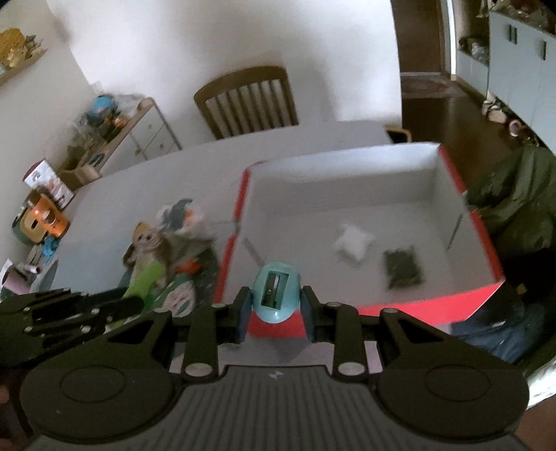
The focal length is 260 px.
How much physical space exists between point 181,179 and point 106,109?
945 mm

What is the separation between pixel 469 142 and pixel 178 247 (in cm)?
191.4

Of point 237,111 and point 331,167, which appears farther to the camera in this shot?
point 237,111

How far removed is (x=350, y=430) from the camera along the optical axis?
38mm

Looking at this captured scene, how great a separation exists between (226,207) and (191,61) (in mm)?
936

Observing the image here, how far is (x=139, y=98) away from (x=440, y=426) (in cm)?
146.9

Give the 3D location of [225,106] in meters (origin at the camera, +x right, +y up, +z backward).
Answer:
(-0.262, 0.619, -1.077)

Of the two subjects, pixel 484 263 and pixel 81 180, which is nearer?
pixel 484 263

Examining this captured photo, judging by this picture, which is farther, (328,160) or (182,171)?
(182,171)

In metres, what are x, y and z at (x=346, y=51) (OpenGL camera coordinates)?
(0.285, 0.834, -0.903)

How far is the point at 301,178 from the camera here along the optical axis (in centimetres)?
37.1

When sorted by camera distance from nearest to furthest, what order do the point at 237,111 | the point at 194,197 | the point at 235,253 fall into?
the point at 235,253, the point at 194,197, the point at 237,111

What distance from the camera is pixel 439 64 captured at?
1.972 metres

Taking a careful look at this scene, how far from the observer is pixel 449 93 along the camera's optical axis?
69.49 inches

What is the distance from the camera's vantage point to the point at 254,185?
375 millimetres

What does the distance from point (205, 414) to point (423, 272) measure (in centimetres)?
33.2

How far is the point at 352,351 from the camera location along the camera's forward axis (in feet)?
0.216

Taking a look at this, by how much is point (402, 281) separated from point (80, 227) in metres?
0.817

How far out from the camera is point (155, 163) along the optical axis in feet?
2.137

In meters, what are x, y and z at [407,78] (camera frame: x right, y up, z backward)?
(1.276, 1.646, -2.044)

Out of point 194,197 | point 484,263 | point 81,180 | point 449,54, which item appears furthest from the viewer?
point 449,54

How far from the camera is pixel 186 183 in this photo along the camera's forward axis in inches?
21.71

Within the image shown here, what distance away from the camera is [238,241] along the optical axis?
0.296 metres
